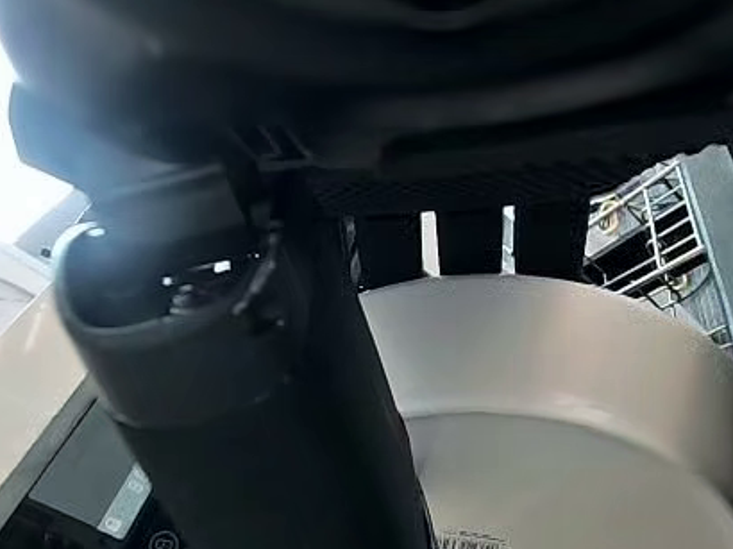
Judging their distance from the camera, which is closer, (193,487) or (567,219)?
(193,487)

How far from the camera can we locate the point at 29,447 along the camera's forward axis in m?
0.260

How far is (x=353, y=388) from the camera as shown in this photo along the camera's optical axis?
64 mm

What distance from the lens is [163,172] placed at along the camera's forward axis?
0.058 metres

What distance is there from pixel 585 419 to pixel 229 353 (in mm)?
69

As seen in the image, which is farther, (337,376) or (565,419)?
(565,419)

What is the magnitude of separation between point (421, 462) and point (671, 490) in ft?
0.163

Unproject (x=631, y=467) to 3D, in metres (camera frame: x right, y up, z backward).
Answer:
(0.051, -0.037, -0.097)

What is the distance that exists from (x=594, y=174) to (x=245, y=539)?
0.065 metres

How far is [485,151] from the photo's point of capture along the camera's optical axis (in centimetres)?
5.4

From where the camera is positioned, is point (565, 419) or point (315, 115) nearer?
point (315, 115)

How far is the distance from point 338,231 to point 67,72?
33mm

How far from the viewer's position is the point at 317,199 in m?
0.066

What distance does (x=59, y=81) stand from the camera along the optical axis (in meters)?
0.053

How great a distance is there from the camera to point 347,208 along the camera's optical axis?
0.073 m

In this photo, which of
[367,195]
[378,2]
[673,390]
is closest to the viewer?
[378,2]

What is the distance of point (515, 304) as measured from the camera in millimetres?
106

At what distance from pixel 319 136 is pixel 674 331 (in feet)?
0.309

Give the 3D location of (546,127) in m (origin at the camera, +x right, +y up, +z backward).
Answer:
(0.017, 0.014, -0.052)

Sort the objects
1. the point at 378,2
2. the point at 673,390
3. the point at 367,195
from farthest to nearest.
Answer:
the point at 673,390 → the point at 367,195 → the point at 378,2

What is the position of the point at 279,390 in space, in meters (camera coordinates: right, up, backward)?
(-0.009, -0.013, -0.058)

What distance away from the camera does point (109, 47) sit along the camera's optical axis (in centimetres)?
5.0
